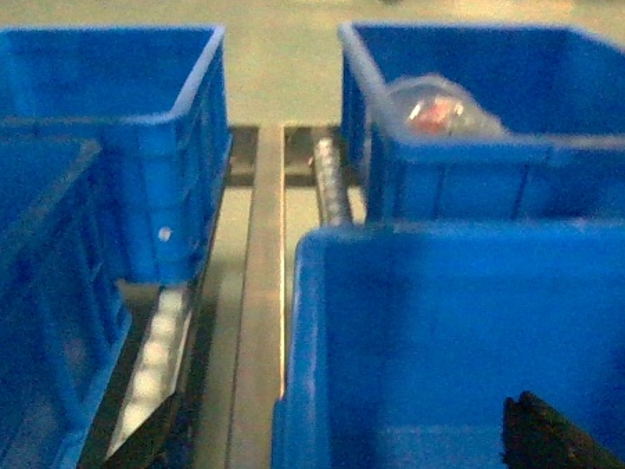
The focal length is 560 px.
### How far in front of the tool tip does the blue crate near <2, 412> sit along the gripper's pointing direction, ignoring sideways offset?
136 mm.

### Do I correct left or right to get aligned with the blue crate near <2, 412>?
Left.

